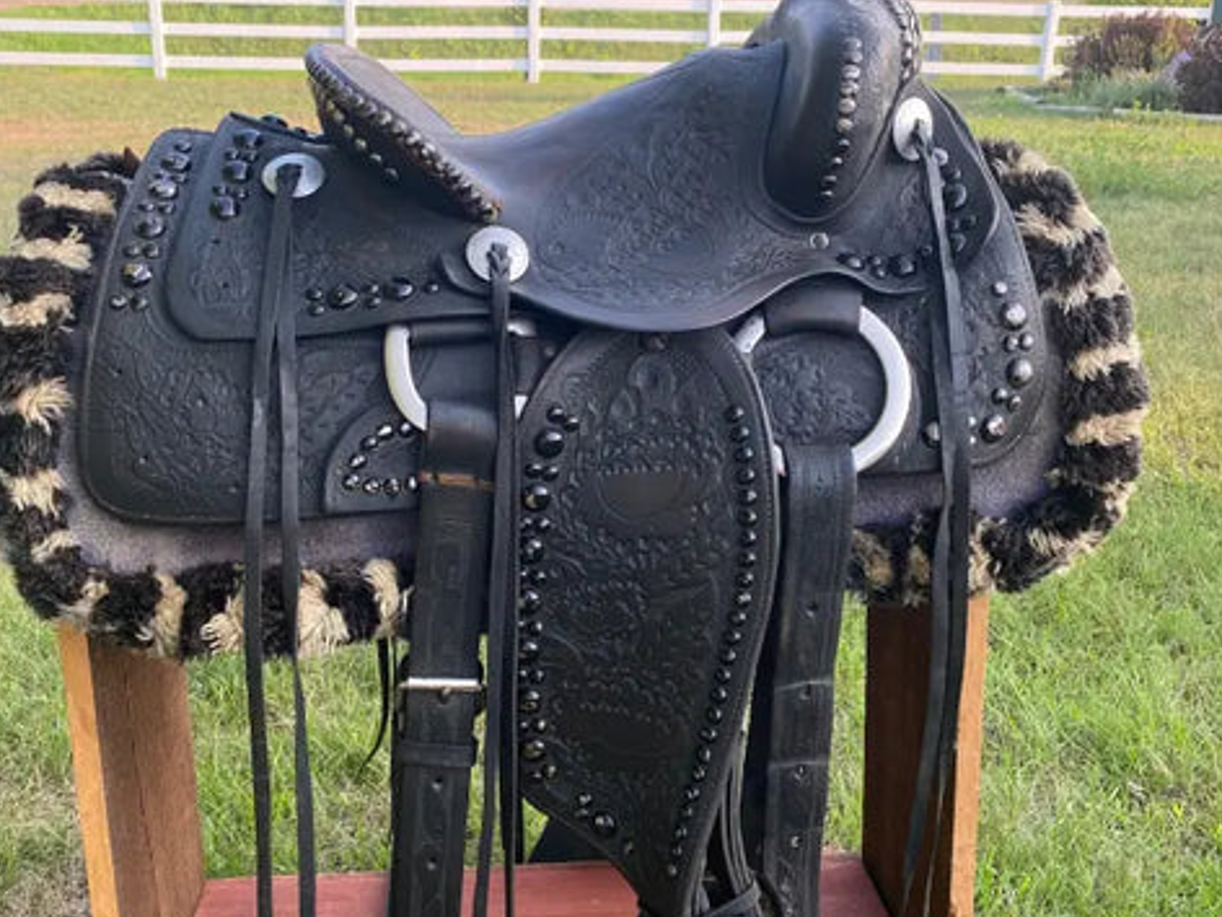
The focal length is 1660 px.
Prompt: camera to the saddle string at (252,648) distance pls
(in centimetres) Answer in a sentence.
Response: That's 101.5 centimeters.

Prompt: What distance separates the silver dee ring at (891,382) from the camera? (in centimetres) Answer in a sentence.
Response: It's roughly 108.1 centimeters from the lens.

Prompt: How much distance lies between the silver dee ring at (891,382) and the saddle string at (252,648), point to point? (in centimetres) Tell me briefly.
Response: roughly 44.1 centimeters

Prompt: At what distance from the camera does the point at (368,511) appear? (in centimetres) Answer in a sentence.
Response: The depth is 104.7 centimeters.

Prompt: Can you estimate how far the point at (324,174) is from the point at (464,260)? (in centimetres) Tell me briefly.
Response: Looks like 12.1 centimeters.

